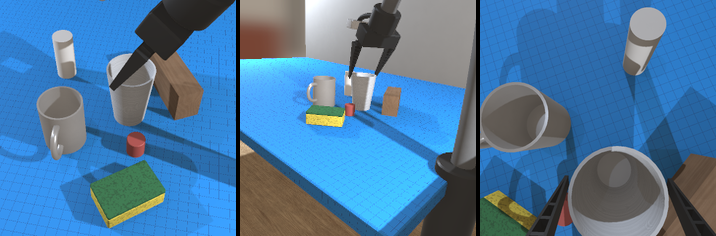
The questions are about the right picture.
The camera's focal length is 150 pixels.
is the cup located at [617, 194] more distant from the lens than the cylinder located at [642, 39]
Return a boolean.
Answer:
true
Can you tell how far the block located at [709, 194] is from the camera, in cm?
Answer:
It's roughly 15.5 centimeters from the lens.
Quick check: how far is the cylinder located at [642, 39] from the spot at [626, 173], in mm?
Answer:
172 millimeters
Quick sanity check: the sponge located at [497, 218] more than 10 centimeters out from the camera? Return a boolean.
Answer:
true
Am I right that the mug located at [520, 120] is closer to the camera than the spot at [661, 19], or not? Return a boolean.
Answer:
false
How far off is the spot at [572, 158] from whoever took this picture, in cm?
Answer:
23.1 centimeters.
